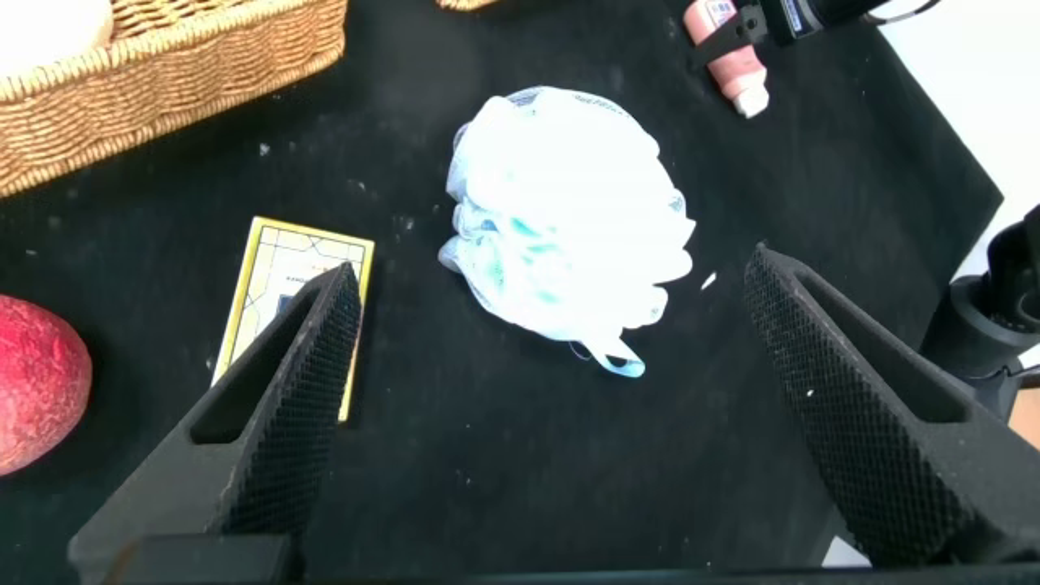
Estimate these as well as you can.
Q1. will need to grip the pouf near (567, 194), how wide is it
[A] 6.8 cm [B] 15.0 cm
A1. [B] 15.0 cm

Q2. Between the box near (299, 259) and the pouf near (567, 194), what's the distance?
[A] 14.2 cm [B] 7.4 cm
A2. [A] 14.2 cm

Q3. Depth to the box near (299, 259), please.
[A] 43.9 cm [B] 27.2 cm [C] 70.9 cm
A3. [B] 27.2 cm

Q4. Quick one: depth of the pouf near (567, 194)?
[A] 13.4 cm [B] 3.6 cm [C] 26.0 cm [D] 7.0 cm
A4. [C] 26.0 cm

